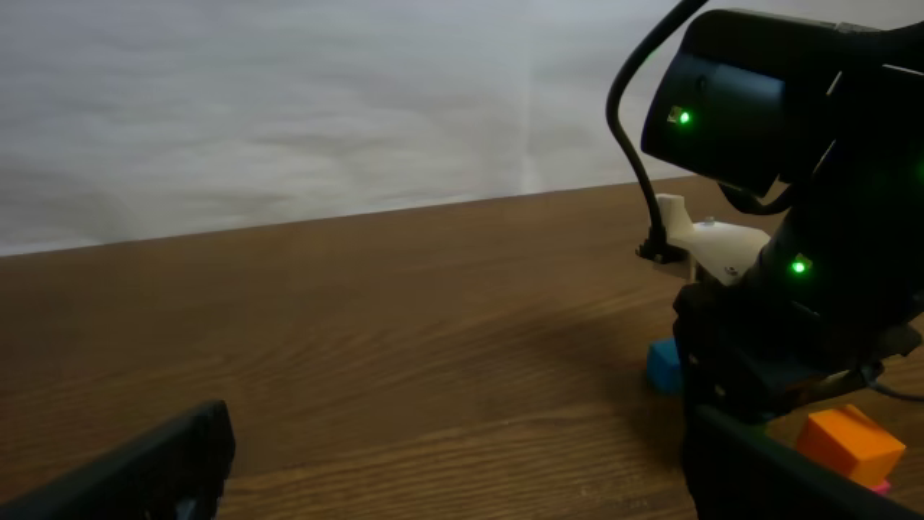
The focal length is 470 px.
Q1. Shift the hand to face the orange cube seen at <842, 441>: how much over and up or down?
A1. Right: 0.178 m; down: 0.099 m.

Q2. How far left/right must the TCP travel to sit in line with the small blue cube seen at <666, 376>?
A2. Right: 0.142 m.

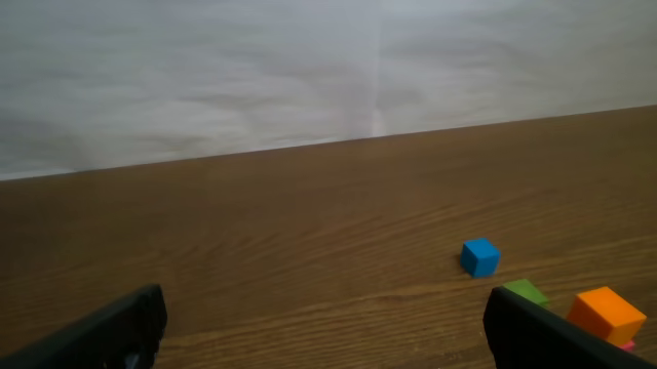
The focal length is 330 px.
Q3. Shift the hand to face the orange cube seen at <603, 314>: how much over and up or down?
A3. Right: 0.179 m; down: 0.098 m.

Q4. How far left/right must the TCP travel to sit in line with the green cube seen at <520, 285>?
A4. Right: 0.171 m.

